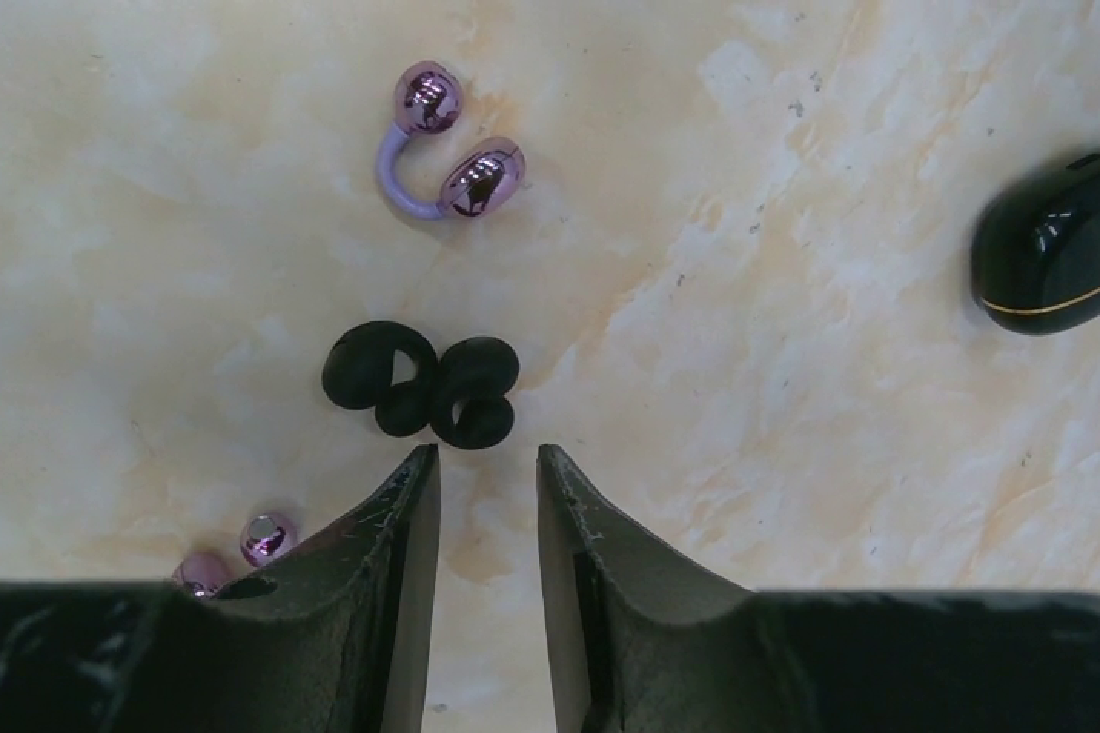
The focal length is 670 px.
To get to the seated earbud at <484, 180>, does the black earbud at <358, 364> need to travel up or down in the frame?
Up
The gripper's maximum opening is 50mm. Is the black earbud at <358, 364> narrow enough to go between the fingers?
Yes
